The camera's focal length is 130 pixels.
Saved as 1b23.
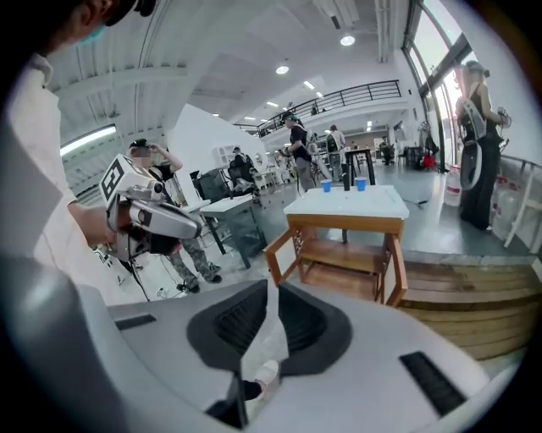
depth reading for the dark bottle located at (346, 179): 0.731 m
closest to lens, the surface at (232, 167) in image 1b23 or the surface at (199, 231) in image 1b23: the surface at (199, 231) in image 1b23
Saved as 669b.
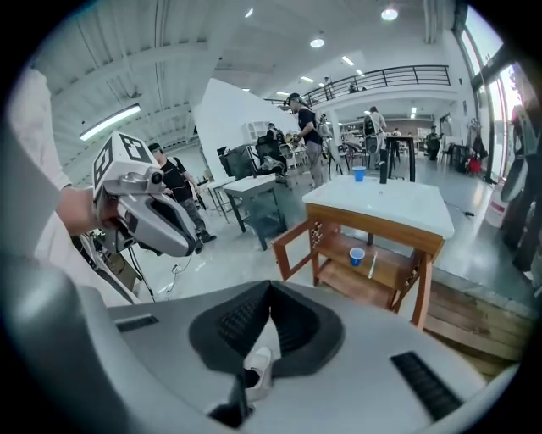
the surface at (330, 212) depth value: 0.525 m
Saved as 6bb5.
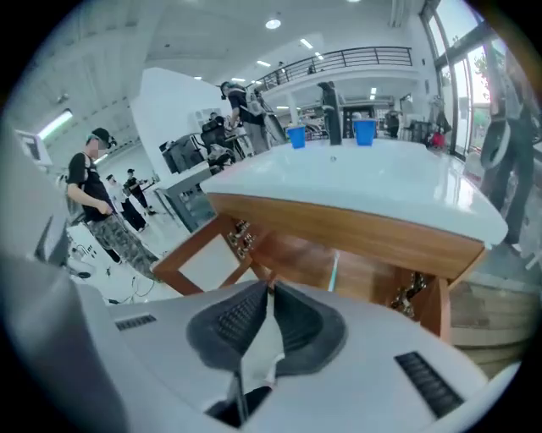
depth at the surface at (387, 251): 0.123 m
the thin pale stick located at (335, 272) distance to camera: 0.383 m
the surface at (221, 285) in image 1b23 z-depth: 1.268 m
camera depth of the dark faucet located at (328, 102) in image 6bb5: 0.282 m
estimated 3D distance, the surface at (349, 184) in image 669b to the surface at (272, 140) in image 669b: 2.345 m
